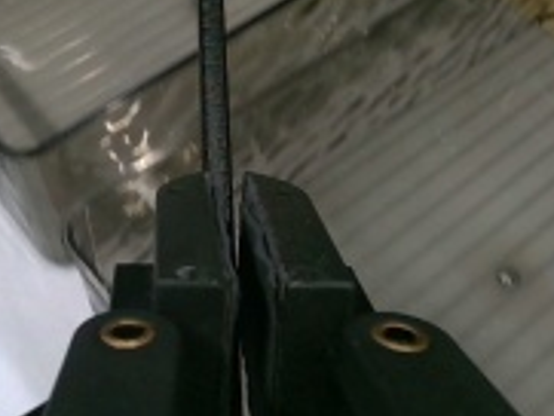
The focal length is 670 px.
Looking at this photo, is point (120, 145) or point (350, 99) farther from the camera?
point (350, 99)

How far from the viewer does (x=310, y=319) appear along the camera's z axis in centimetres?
7.6

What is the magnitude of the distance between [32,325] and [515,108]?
21.5 cm

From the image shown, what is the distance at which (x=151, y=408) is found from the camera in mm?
58

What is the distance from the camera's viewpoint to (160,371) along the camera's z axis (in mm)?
63

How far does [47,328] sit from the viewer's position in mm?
226

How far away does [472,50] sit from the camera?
11.57 inches

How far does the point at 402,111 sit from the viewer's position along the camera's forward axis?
29.1 centimetres

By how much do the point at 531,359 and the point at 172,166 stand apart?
0.137m

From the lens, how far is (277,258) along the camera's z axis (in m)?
0.080

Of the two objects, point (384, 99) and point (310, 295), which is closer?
point (310, 295)

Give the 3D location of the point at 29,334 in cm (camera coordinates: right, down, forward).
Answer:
(-8.7, 4.5, 22.5)

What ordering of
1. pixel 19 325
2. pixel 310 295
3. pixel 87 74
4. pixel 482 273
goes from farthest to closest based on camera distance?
pixel 87 74
pixel 482 273
pixel 19 325
pixel 310 295

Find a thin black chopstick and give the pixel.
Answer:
(209, 7)

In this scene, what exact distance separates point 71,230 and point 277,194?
85 millimetres

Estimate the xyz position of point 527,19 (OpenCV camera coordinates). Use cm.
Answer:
(10.9, -8.4, 31.3)

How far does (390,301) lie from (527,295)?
1.92 inches

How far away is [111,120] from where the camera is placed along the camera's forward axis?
184 mm
